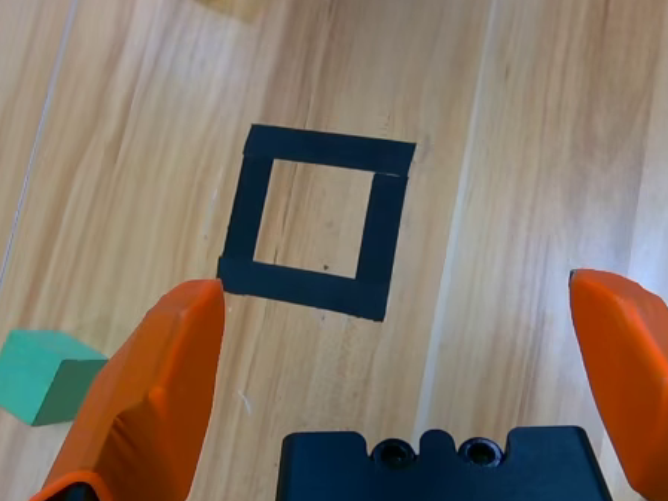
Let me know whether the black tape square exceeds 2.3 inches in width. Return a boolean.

true

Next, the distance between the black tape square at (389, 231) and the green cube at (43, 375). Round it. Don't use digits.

eight inches

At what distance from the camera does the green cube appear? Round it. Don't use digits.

twelve inches

